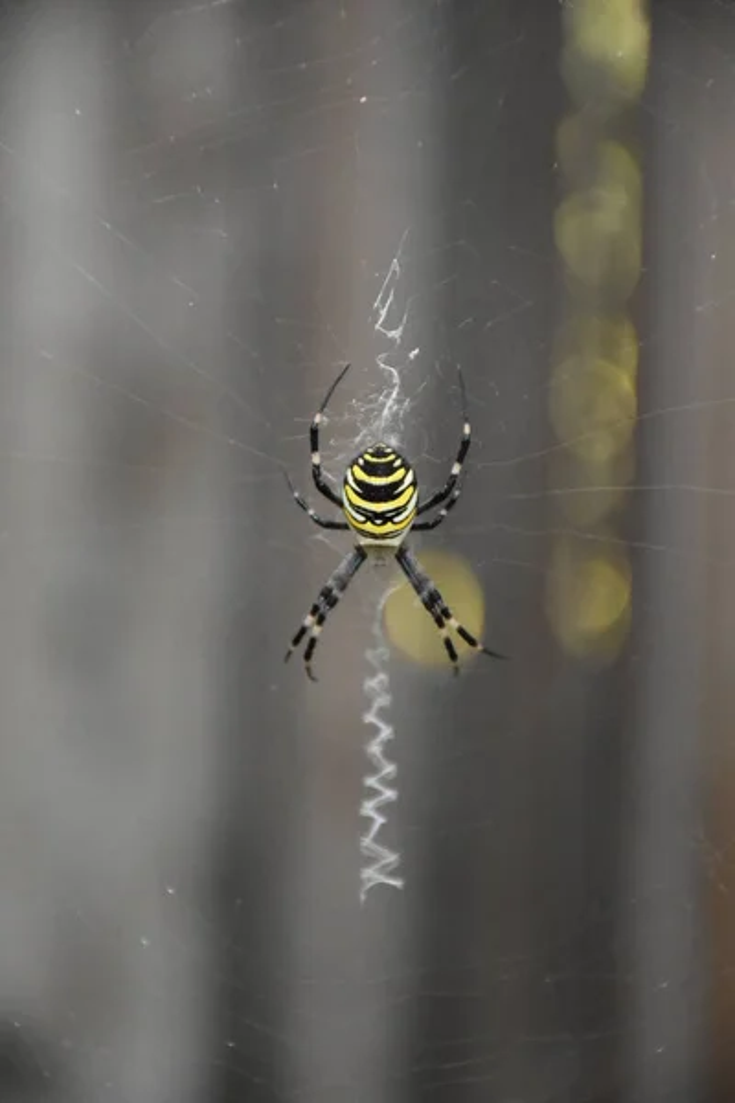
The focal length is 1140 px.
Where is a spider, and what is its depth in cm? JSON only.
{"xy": [381, 526], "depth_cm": 12.9}
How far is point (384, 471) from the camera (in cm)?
12.0
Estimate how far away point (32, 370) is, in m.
0.136
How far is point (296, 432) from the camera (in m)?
0.136
